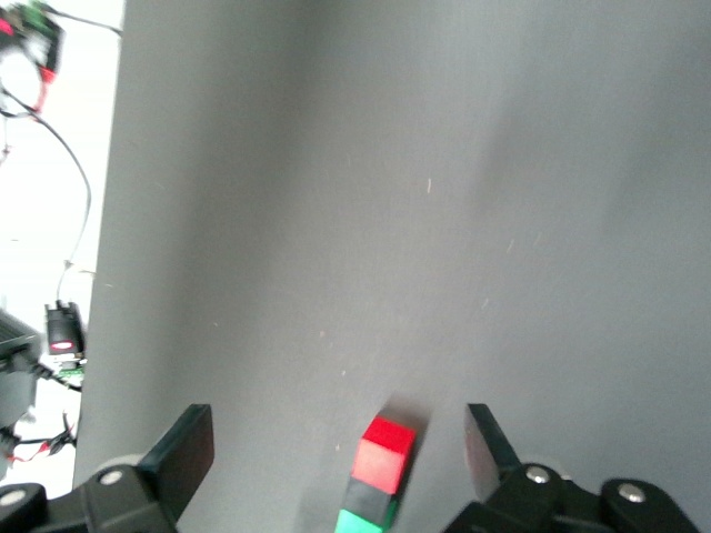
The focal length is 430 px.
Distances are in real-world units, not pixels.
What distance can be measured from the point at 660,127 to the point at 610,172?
36mm

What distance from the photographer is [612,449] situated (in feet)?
0.958

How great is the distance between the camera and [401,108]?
1.006 feet

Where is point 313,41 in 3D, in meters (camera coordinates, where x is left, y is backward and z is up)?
(0.033, -0.321, 0.170)

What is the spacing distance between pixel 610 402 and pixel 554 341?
54mm

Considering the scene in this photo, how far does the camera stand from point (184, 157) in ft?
1.240

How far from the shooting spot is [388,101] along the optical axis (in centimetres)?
30.9

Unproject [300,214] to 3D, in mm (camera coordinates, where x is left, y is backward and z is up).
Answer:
(47, -348, 43)

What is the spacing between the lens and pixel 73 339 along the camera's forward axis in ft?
1.540

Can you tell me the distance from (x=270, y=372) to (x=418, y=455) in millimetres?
144

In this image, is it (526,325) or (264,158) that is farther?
(264,158)

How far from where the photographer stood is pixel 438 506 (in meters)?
0.345

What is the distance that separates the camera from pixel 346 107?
0.321m

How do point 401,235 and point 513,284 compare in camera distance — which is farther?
point 401,235

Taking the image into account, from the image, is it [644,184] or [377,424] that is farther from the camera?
[377,424]

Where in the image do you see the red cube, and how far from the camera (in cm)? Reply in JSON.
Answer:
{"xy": [383, 453], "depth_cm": 31.6}

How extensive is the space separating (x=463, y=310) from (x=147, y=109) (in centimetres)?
32.6

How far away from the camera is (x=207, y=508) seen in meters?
0.431
